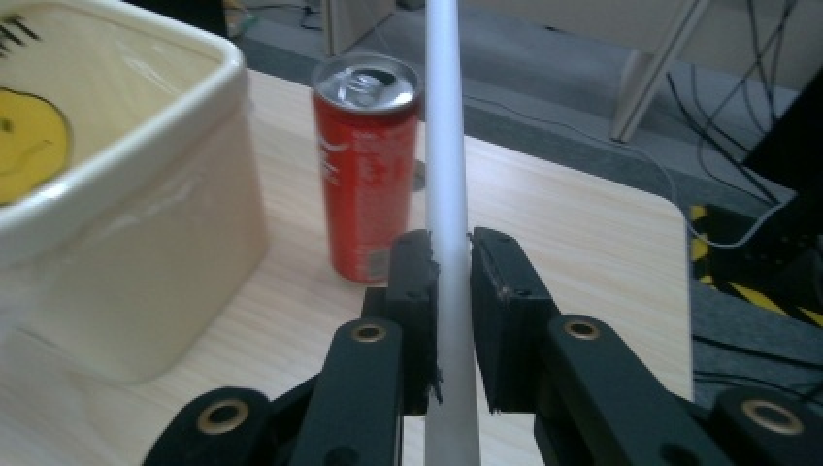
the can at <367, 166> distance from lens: 21.8 centimetres
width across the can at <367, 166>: 5.2 centimetres
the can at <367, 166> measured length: 14.8 centimetres
